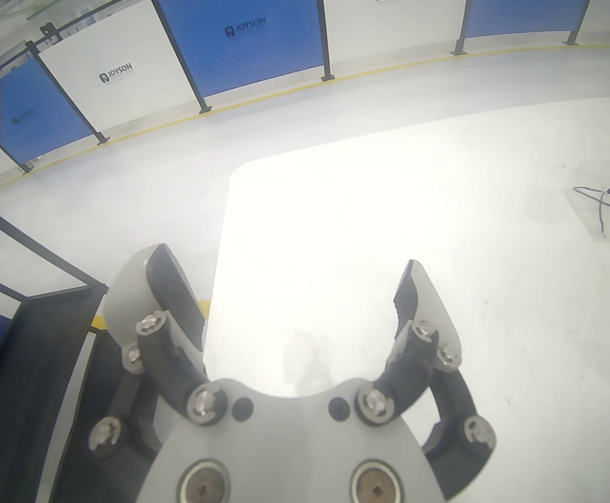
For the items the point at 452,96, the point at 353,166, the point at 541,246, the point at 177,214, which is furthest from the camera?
the point at 452,96

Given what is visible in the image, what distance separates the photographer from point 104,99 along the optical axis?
7.958 feet

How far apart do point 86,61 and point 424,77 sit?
340.5 cm

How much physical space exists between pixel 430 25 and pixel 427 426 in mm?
3412

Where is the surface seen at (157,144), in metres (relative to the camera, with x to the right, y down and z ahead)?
(-1.447, -1.127, 2.325)

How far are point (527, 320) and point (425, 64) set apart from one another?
3.11 meters

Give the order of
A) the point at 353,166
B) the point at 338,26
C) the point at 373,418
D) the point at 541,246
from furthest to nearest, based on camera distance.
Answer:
the point at 338,26, the point at 353,166, the point at 541,246, the point at 373,418

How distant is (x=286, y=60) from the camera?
2.34m

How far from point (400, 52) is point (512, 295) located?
321.4 cm

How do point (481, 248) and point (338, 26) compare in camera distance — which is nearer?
point (481, 248)

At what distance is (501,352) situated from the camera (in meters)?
0.20

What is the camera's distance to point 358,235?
304mm

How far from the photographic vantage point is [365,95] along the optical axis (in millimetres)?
2068

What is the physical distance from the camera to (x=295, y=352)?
0.763ft

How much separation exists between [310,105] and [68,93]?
2.74 m

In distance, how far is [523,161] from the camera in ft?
1.06

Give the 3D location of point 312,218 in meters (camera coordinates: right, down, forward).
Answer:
(0.025, -0.050, 0.338)

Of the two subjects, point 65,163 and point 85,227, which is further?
point 65,163

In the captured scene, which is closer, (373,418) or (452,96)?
(373,418)

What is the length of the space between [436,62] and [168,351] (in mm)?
3337

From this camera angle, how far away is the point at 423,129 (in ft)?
1.34

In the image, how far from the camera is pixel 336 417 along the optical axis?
5.7cm

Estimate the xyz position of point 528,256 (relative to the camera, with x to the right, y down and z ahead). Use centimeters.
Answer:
(26.1, 0.4, 24.0)
